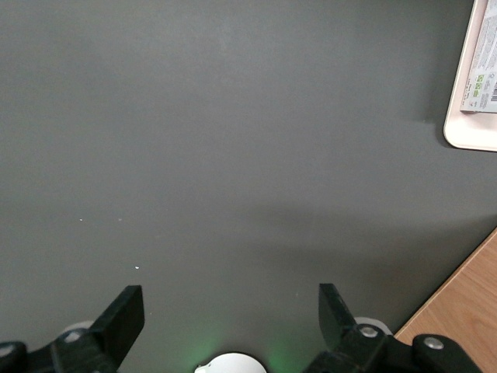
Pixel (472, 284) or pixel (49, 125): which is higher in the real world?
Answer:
pixel (472, 284)
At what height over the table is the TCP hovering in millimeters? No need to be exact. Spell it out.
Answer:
four hundred thirteen millimetres
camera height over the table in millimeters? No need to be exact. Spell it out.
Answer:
five hundred fifty-seven millimetres
